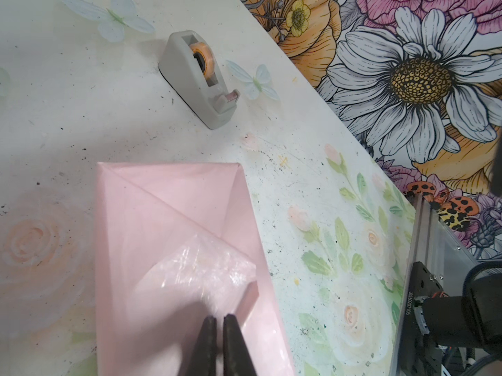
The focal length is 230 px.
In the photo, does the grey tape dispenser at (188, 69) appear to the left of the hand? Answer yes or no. yes
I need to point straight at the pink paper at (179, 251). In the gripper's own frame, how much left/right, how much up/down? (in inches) To line the gripper up with the pink paper at (179, 251) in its own frame, it should move 0.7 inches to the left and 0.9 inches up.
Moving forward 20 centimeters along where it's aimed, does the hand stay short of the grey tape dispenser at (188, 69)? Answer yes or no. yes
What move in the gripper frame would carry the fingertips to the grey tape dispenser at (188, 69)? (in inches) It's 1.4 inches to the left, 3.6 inches up and 10.9 inches forward.
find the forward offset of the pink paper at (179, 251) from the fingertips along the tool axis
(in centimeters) It's 2.0 centimeters.
